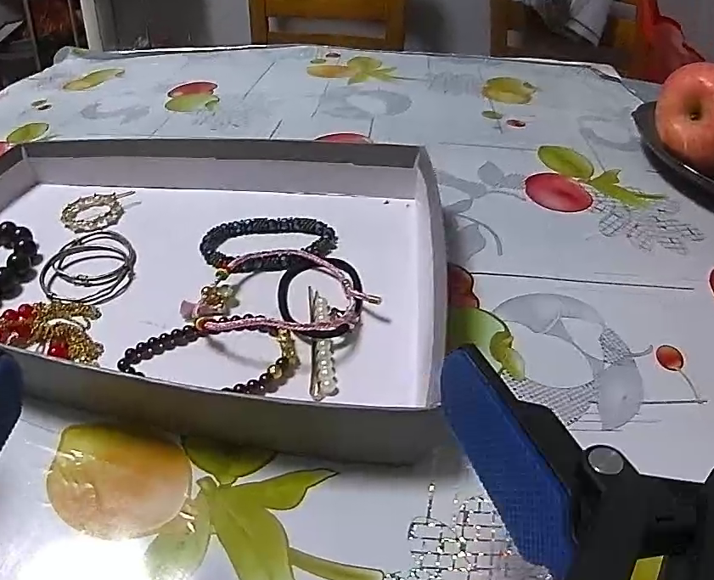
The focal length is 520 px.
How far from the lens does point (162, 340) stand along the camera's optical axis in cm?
22.0

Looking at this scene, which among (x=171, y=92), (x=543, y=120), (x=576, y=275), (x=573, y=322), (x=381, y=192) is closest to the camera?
(x=573, y=322)

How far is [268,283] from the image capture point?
26.2 cm

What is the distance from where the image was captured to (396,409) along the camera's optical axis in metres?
0.161

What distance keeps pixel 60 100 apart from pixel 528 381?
21.77 inches

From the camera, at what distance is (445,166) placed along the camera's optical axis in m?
0.375

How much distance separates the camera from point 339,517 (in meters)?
0.169

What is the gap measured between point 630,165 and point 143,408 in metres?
0.399

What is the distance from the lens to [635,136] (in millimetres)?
432

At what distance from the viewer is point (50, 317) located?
0.227 meters

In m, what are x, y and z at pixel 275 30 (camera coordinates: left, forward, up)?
(0.191, 1.229, 0.670)

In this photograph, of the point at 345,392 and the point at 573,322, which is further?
the point at 573,322

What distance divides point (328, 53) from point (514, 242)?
419mm

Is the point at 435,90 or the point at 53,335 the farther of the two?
the point at 435,90

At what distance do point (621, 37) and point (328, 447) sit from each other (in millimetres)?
1192

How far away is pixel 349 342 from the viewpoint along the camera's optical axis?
232mm

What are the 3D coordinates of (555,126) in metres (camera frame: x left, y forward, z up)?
(-0.189, 0.441, 0.139)

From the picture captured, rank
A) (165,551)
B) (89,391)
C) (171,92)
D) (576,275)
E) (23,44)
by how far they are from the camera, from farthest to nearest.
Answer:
(23,44) > (171,92) > (576,275) > (89,391) > (165,551)

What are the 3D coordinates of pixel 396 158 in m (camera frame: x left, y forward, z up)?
(-0.026, 0.310, 0.078)

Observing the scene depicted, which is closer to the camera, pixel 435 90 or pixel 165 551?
pixel 165 551

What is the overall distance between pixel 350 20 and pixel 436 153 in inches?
36.78

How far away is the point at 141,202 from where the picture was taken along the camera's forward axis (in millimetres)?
316

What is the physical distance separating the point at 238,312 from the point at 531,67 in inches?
20.05
